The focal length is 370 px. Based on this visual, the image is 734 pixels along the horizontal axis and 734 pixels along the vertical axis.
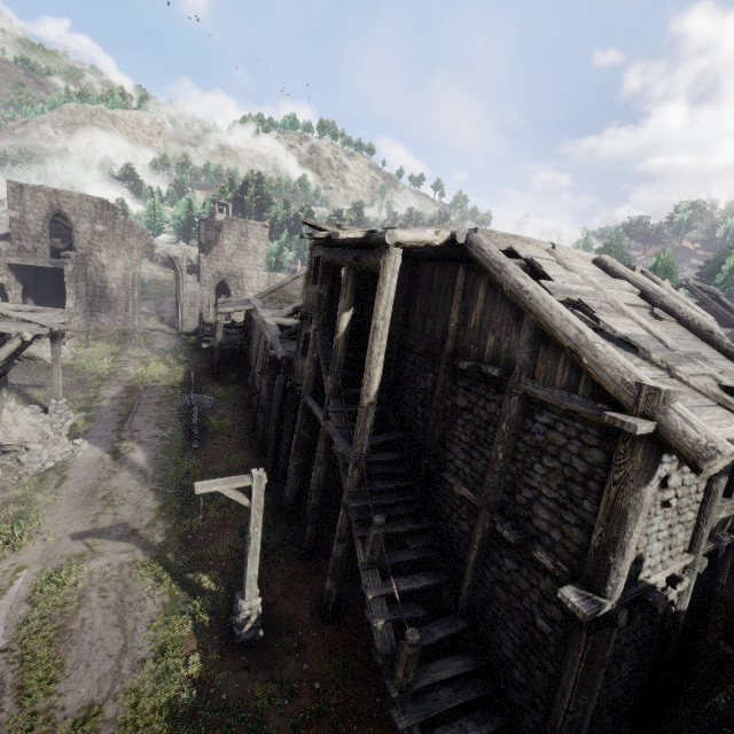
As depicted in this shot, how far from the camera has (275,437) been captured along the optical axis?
16.3 m

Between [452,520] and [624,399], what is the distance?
516 cm

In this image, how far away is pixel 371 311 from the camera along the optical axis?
13.5 m

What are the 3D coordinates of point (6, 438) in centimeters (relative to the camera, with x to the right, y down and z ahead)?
(-1447, 287, 1472)

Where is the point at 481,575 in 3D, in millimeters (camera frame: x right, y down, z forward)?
(2536, 4626, 8156)

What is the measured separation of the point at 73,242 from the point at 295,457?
29.1m

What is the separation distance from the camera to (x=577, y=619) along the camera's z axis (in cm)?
607

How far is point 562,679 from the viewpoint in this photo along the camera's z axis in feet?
20.7

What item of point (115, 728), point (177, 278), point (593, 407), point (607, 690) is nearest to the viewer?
point (593, 407)

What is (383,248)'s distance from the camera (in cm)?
843

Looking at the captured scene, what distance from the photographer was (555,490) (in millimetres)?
6711

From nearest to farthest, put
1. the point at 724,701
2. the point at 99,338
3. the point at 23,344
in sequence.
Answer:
the point at 724,701 → the point at 23,344 → the point at 99,338

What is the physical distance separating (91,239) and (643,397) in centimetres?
3755

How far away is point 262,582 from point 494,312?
10.5m

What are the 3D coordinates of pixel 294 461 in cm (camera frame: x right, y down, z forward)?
(-277, 360, 1395)

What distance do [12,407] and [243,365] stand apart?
14.2 metres

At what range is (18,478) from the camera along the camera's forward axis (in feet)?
46.0

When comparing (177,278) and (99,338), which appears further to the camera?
(177,278)

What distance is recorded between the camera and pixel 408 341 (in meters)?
11.3

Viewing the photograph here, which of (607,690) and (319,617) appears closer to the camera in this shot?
(607,690)

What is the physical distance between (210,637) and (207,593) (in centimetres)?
126

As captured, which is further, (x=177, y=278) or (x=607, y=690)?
(x=177, y=278)

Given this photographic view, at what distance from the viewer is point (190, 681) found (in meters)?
8.58
